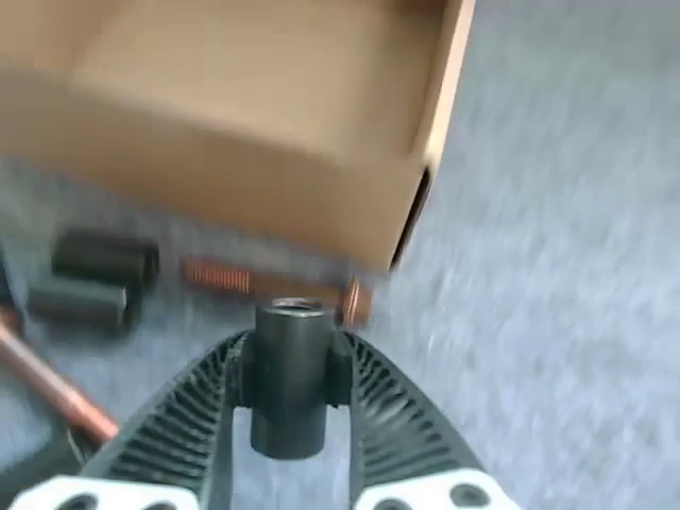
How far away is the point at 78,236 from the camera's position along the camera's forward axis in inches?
7.38

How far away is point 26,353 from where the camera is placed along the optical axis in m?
0.164

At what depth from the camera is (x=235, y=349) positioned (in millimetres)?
114

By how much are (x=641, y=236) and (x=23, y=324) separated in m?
0.258

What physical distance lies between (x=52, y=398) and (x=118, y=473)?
0.105m

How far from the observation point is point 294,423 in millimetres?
112

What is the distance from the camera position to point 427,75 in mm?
260

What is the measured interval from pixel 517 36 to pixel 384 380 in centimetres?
24.9

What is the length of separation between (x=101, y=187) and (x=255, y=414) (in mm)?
140

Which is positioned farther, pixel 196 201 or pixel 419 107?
pixel 419 107

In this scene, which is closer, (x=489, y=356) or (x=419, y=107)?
(x=489, y=356)

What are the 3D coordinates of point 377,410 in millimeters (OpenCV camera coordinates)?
(6, 31, 95)

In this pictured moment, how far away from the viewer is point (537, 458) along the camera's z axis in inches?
6.66

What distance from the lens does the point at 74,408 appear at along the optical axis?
6.27 inches

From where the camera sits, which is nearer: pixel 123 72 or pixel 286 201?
pixel 286 201

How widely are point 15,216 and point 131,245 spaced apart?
0.200ft

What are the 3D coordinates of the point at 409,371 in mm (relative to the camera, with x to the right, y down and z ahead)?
(23, 44, 181)

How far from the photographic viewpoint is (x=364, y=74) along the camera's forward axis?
0.258 m

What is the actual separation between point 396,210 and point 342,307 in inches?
1.71

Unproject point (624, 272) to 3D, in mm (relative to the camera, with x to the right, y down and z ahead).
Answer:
(119, 8, 208)

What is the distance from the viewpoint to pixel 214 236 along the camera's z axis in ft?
0.673
